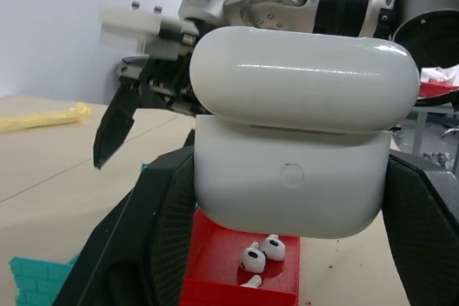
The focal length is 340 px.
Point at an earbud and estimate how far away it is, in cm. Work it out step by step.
Position in the image: (273, 248)
Edge pixels: (260, 247), (284, 247)
Size in pixels = 284 - 260 = 24 px
Actual size ~ 1.8 cm
Depth = focal length * actual size / size in pixels = 340 * 1.8 / 24 = 25.5 cm
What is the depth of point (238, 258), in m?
0.268
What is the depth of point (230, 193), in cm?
8.6
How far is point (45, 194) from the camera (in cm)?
35.4
